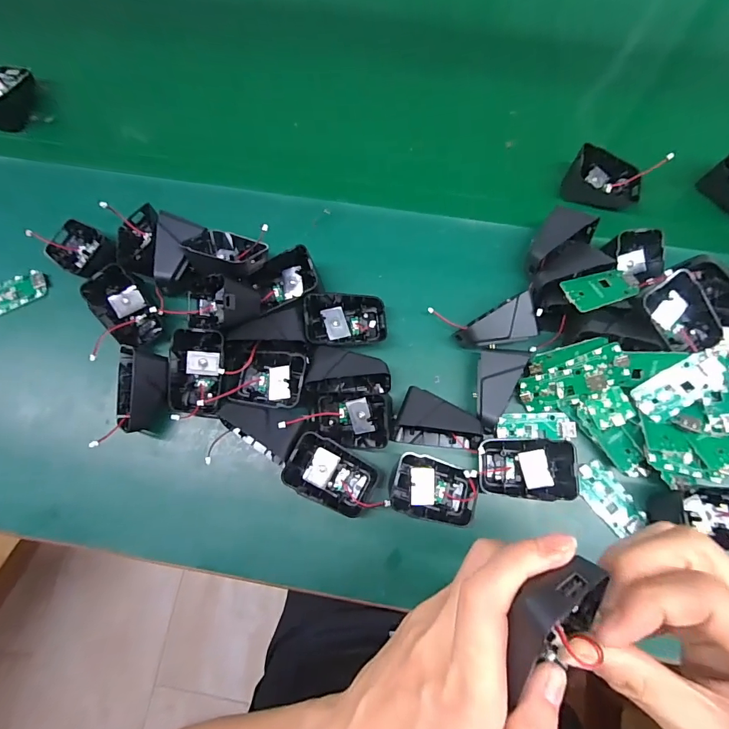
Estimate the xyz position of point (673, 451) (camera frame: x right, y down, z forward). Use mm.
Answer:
(240, 68, 323)

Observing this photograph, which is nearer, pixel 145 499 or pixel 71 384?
pixel 145 499

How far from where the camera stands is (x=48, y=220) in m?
0.423

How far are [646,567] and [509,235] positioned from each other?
0.309 meters

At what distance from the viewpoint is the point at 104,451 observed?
1.153ft

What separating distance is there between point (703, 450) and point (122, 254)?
52.0 cm

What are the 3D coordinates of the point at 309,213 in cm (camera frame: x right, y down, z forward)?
(-5.4, -14.9, 40.9)

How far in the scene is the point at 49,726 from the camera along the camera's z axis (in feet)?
3.115

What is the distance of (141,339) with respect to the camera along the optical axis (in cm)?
38.1

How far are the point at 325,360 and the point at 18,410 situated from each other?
0.921 ft

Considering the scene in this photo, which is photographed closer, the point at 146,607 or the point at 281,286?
the point at 281,286

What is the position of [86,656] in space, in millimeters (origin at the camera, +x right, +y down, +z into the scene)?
(-653, 685, 997)

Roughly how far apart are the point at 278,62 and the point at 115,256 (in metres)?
0.389

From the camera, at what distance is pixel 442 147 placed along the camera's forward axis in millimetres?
614

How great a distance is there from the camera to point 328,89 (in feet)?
1.913

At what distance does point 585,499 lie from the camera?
337mm

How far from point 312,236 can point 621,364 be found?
293mm

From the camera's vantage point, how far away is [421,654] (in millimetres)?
175

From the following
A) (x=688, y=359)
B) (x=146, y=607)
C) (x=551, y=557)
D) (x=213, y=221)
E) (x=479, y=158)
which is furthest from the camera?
(x=146, y=607)

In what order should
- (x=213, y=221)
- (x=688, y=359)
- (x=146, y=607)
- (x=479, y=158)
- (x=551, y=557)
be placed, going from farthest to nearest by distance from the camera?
(x=146, y=607)
(x=479, y=158)
(x=213, y=221)
(x=688, y=359)
(x=551, y=557)

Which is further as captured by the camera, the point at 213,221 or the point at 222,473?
the point at 213,221

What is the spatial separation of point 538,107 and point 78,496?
2.349 feet

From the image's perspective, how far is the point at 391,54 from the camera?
0.577 m
